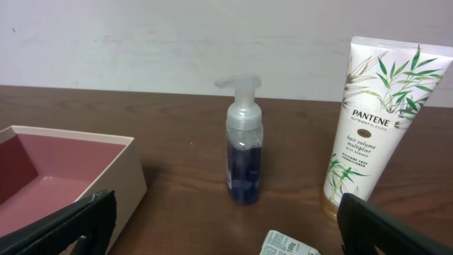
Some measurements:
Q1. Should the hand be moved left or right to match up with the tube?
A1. right

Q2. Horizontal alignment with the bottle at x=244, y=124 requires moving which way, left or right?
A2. right

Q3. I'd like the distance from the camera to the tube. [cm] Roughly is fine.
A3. 19

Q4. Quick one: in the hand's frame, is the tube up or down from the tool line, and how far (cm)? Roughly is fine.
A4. 4 up

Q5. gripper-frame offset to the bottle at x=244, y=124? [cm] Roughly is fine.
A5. 2 right, 4 down, 17 forward

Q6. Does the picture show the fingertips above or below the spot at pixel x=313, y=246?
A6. above

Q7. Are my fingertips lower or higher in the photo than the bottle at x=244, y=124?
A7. lower

